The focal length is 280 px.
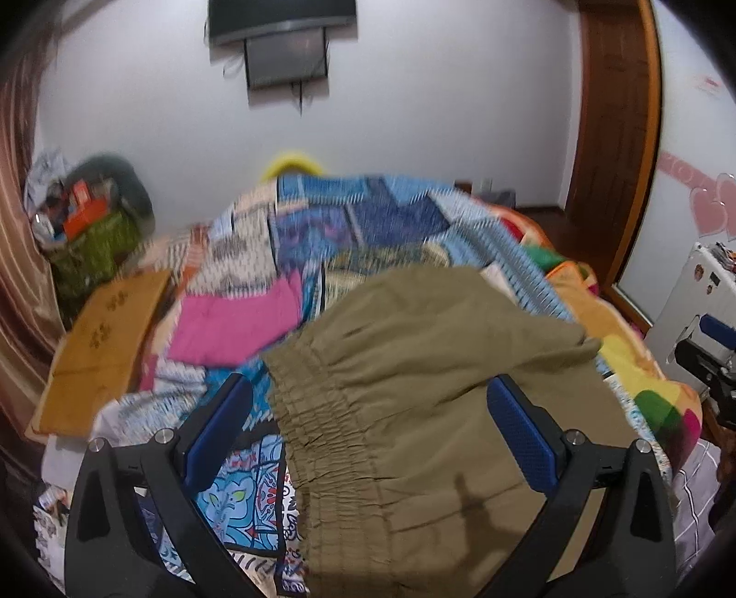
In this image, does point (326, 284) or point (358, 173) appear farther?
point (358, 173)

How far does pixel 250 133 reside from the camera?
1168 mm

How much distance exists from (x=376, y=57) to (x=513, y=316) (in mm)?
1464

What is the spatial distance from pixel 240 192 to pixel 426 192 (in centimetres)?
112.4

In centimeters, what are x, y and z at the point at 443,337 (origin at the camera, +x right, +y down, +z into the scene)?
(7.2, 4.0, 26.4)

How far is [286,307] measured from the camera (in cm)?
41.7

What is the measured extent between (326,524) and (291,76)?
58.68 inches

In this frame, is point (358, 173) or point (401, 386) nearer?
point (401, 386)

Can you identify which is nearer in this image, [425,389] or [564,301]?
[425,389]

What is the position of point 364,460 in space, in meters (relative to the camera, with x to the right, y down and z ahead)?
(-0.004, 0.118, 0.178)

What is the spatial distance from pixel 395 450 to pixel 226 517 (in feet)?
0.547

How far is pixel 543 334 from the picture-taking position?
28.2 cm

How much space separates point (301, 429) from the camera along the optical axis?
0.681ft

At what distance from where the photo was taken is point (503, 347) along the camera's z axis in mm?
255

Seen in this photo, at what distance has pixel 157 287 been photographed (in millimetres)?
565

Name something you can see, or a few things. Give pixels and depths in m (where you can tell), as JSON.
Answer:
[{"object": "wooden lap table", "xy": [101, 340]}, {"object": "patchwork bedspread", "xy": [349, 230], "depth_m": 0.625}, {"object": "cluttered green basket", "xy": [92, 239]}]

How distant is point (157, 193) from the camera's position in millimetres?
1160

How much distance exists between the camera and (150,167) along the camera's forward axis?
1063mm
